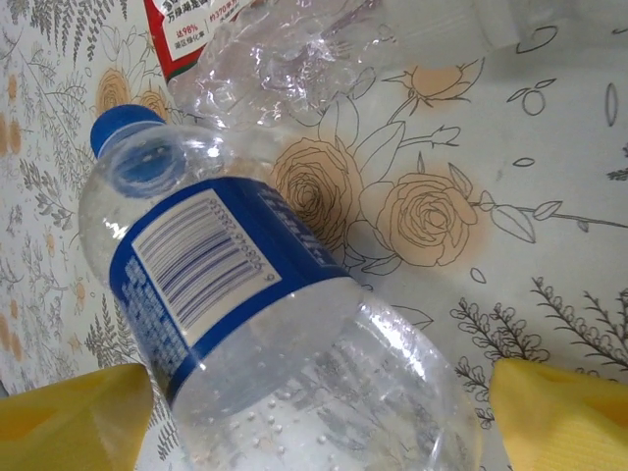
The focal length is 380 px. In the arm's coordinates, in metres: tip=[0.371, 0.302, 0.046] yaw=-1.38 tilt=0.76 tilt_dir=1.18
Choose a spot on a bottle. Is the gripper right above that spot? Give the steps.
Bottle: at (271, 64)
Spot straight below the gripper: (383, 346)
Error right in the picture ≈ -0.021 m
Error up in the picture ≈ 0.082 m
Picture right, in the arm's axes = (cos(yaw), sin(yaw)) = (cos(-1.38), sin(-1.38)) = (0.190, -0.982)
Picture up, in the arm's axes = (-sin(yaw), cos(yaw)) = (0.982, 0.190)
Move = error right × picture right + error up × picture up = -0.021 × (0.190, -0.982) + 0.082 × (0.982, 0.190) = (0.077, 0.036) m
New position = tip + move = (0.371, 0.302) + (0.077, 0.036) = (0.448, 0.338) m
Distance to move = √(0.077² + 0.036²) = 0.085 m
Lined up (within 0.02 m)? 0.085 ≥ 0.02, so no
